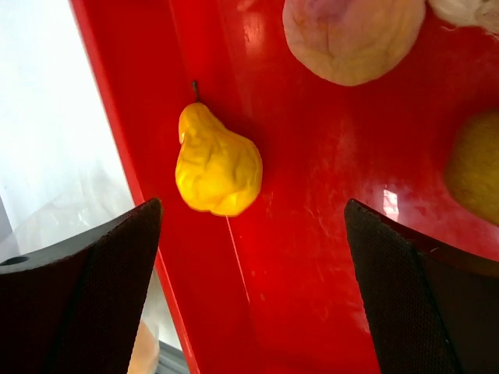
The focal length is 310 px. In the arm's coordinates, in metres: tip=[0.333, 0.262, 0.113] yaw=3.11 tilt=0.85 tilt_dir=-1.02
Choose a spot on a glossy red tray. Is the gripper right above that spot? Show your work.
Glossy red tray: pixel (312, 234)
Spot straight below the gripper: (312, 192)
Error right in the picture: about 0.000 m
Error up in the picture: about -0.032 m
Picture right, in the arm's axes = (cos(yaw), sin(yaw)) = (cos(3.11), sin(3.11)) = (-1.000, 0.032)
Picture up, in the arm's axes = (-sin(yaw), cos(yaw)) = (-0.032, -1.000)
Move = error right * picture right + error up * picture up = 0.000 * (-1.000, 0.032) + (-0.032) * (-0.032, -1.000) = (0.001, 0.032) m
Target = tip + move = (0.333, 0.262) + (0.001, 0.032) = (0.334, 0.294) m
Length of the move = sqrt(0.001^2 + 0.032^2) = 0.032 m
Lined up (within 0.02 m)? 0.032 >= 0.02, so no
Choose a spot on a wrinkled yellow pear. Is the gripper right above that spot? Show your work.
Wrinkled yellow pear: pixel (217, 167)
Spot straight below the gripper: (312, 192)
Error right in the picture: about -0.043 m
Error up in the picture: about 0.021 m
Picture right, in the arm's axes = (cos(yaw), sin(yaw)) = (cos(3.11), sin(3.11)) = (-1.000, 0.032)
Picture up, in the arm's axes = (-sin(yaw), cos(yaw)) = (-0.032, -1.000)
Move = error right * picture right + error up * picture up = -0.043 * (-1.000, 0.032) + 0.021 * (-0.032, -1.000) = (0.042, -0.022) m
Target = tip + move = (0.333, 0.262) + (0.042, -0.022) = (0.375, 0.240) m
Length of the move = sqrt(0.042^2 + (-0.022)^2) = 0.047 m
Lined up (within 0.02 m)? 0.047 >= 0.02, so no
